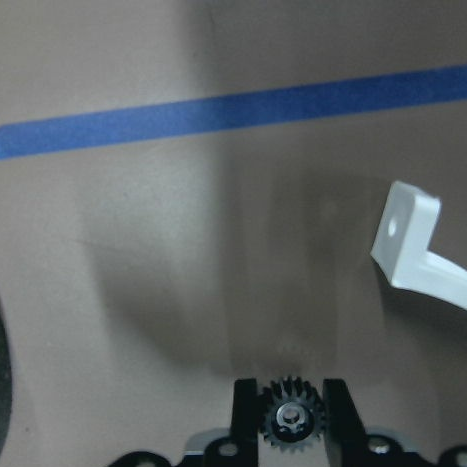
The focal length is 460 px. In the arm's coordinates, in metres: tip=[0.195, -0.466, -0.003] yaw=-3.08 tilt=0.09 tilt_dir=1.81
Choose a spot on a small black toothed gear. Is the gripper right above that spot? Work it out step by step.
Small black toothed gear: pixel (294, 420)
Going straight down, the gripper lands at: (289, 408)
Error right in the image ≈ -0.001 m
Error up in the image ≈ 0.006 m, ignoring height (the point only appears below the landing spot because of the viewpoint)
Image right, in the arm's axes = (cos(yaw), sin(yaw)) = (cos(-3.08), sin(-3.08)) = (-0.998, -0.062)
Image up, in the arm's axes = (-sin(yaw), cos(yaw)) = (0.062, -0.998)
Move = error right × image right + error up × image up = -0.001 × (-0.998, -0.062) + 0.006 × (0.062, -0.998) = (0.001, -0.006) m
Target = tip + move = (0.195, -0.466) + (0.001, -0.006) = (0.196, -0.472) m
Distance to move = √(0.001² + (-0.006)²) = 0.006 m
Lined up (within 0.02 m)? 0.006 < 0.02, so yes
